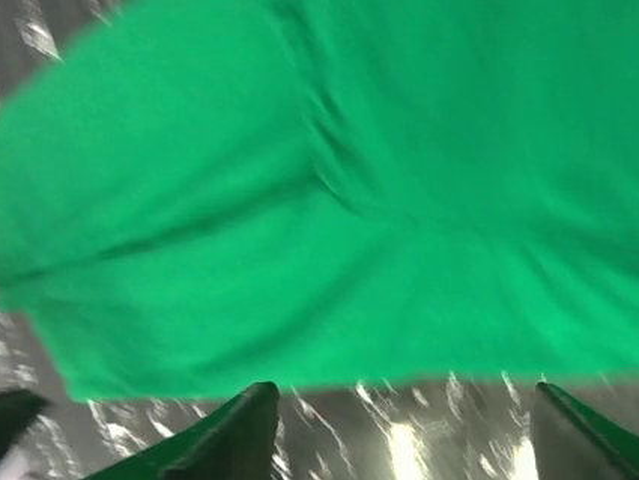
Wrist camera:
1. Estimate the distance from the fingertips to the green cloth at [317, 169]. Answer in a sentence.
Distance from the claw tips to the green cloth is estimated at 0.141 metres.
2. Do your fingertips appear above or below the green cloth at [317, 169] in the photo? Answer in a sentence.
The fingertips appear below the green cloth at [317, 169] in the photo.
